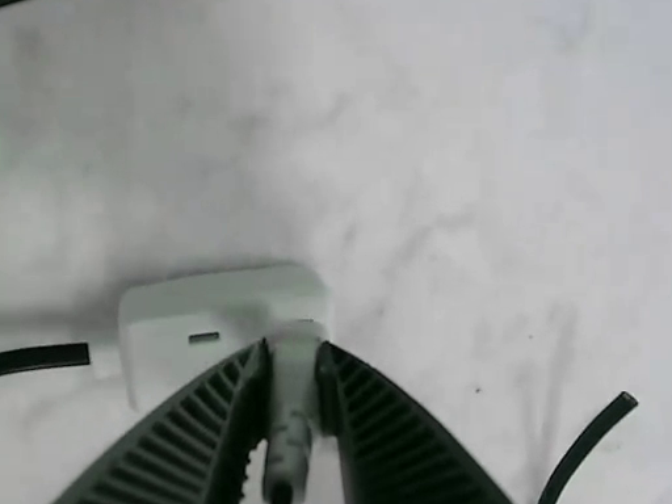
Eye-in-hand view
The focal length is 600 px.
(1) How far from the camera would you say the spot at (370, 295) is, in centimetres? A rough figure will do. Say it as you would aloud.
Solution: Seventeen centimetres.
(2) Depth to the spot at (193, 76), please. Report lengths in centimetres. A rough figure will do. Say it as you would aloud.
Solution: Thirteen centimetres.
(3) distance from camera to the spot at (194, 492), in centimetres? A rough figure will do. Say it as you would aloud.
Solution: Nine centimetres.
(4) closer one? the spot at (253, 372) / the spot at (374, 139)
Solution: The spot at (253, 372).
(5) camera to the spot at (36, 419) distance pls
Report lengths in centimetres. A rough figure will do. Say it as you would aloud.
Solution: Fifteen centimetres.
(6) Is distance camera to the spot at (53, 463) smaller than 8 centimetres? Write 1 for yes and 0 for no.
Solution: 0
